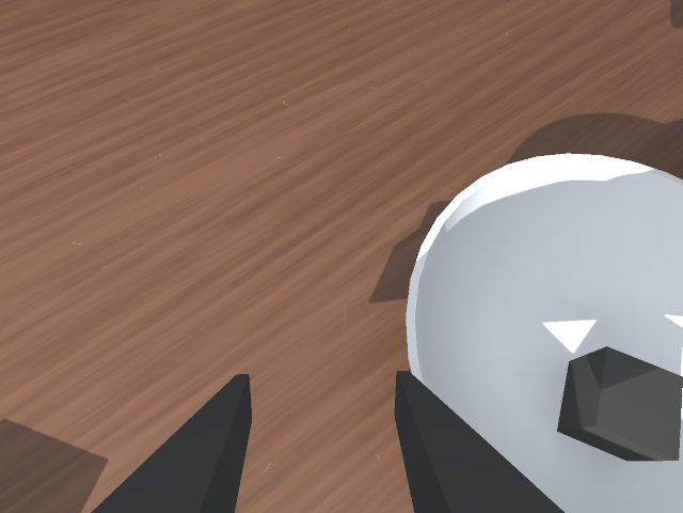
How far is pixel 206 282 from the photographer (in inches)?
7.74

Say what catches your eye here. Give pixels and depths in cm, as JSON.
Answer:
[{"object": "bowl", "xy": [548, 305], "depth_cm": 20.0}, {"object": "block", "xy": [622, 406], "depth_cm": 15.5}]

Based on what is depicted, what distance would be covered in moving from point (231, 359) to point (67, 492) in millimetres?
72

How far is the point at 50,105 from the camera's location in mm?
232

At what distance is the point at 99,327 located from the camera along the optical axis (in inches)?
7.27

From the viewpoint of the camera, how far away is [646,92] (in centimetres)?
27.0

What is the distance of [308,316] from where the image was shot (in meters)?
0.193

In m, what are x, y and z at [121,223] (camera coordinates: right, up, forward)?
(-0.103, 0.015, 0.206)

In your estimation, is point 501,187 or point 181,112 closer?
point 501,187

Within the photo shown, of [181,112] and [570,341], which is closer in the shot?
[570,341]

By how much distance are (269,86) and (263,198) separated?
7.5cm

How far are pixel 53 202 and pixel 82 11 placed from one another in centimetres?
13.5

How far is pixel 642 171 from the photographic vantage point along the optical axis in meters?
0.179

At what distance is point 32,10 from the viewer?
0.262 meters

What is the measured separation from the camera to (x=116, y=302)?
0.622 feet

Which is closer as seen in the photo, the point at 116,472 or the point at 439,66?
the point at 116,472

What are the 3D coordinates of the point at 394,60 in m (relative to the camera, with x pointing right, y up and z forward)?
(0.032, 0.118, 0.266)

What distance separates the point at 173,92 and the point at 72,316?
0.428ft
